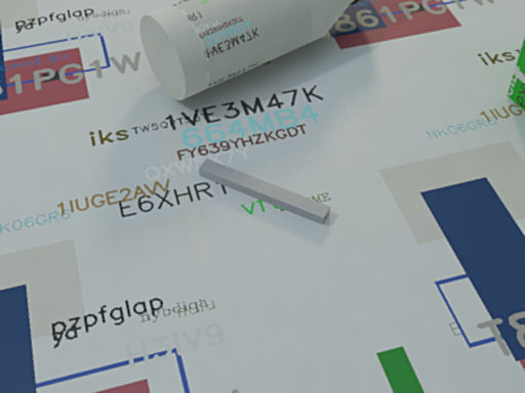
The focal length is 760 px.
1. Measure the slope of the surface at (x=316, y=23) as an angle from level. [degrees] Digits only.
88
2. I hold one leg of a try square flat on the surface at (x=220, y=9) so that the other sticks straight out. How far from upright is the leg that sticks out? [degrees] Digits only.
21
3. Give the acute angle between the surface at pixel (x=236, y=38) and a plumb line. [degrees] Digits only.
28
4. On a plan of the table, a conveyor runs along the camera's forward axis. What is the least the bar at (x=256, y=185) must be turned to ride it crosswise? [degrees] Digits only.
28
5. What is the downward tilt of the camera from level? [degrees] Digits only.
49
